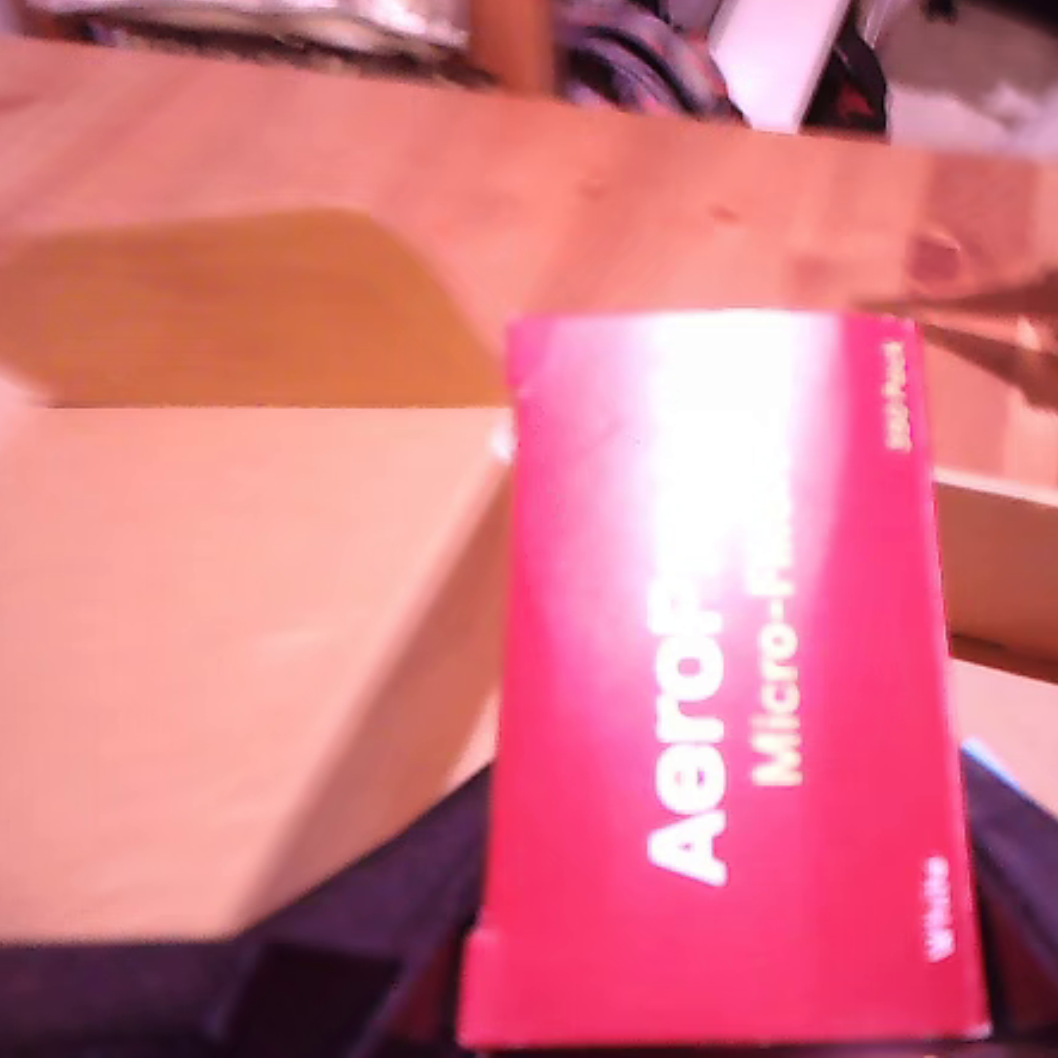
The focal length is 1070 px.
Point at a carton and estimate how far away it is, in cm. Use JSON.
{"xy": [724, 674], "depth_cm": 8.3}
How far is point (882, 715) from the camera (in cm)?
8.2
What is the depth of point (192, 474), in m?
0.326
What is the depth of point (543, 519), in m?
0.087
